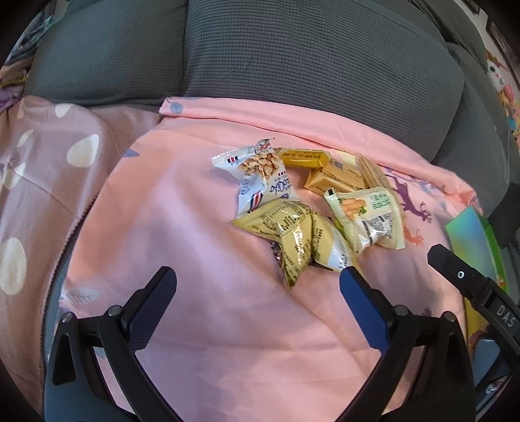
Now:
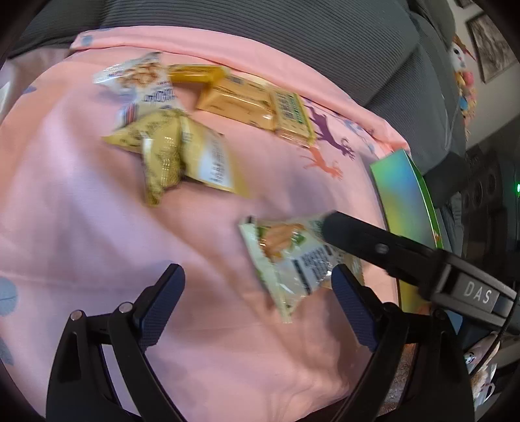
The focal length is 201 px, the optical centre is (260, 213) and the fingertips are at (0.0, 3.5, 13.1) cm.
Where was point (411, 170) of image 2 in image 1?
[478, 221]
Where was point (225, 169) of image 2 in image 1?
[347, 258]
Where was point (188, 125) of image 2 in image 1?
[317, 221]
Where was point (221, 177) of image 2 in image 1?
[345, 265]
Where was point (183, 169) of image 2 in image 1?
[312, 257]
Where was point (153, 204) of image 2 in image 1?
[290, 287]
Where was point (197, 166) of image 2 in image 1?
[329, 256]
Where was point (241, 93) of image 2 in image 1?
[343, 178]
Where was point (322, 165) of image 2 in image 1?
[408, 236]
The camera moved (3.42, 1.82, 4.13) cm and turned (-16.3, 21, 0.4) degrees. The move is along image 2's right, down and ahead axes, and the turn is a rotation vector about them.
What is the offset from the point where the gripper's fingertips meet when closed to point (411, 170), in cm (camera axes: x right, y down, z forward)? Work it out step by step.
Same point in image 1: (478, 221)
Lens distortion: too large to triangulate
Depth ≈ 23.0 cm
Right of the camera ≈ 22.4 cm
Down from the camera ≈ -6.4 cm
Offset = (right, down, depth) − fingertips = (22.4, -6.4, 23.0) − (0.0, 3.5, 13.1) = (22.4, -9.9, 9.9) cm
Would closing now pinch that exact spot? no
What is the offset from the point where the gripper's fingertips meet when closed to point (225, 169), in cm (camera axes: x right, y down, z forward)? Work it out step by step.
Same point in image 1: (347, 258)
Lens distortion: too large to triangulate
Depth ≈ 12.4 cm
Right of the camera = (x − centre x) × depth / focal length = (225 − 260) × 12.4 / 201 = -2.2 cm
Down from the camera = (y − centre y) × depth / focal length = (169 − 213) × 12.4 / 201 = -2.7 cm
Offset = (right, down, depth) − fingertips = (-2.2, -2.7, 12.4) − (0.0, 3.5, 13.1) = (-2.2, -6.2, -0.7) cm
Would closing now pinch that exact spot? no
